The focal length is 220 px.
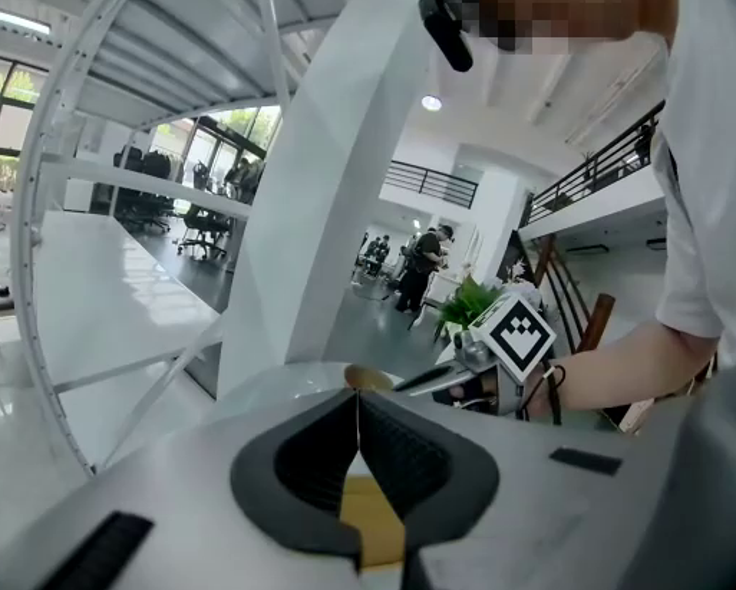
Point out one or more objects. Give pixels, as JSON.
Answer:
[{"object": "container", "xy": [375, 520]}]

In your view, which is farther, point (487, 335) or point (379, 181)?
point (379, 181)

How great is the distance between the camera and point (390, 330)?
8.018 feet

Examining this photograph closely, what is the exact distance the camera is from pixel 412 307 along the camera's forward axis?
3.242 metres

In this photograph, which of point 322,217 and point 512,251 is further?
point 512,251

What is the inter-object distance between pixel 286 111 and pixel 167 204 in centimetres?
404.1

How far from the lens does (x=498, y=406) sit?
192 mm

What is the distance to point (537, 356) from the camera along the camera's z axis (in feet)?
0.602

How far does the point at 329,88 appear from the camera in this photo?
36.7 centimetres

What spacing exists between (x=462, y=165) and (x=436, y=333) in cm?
465.3

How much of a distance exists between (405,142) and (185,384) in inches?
256.19

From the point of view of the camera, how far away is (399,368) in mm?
1806

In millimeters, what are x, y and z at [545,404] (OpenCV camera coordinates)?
(201, 125, 195)

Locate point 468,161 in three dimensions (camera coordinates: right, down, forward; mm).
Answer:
(2621, -3400, 4760)

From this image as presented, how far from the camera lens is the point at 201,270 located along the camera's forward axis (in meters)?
2.066

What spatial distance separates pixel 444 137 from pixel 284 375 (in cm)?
644.9

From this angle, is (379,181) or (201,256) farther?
(201,256)

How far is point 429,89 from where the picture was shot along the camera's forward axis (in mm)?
4093
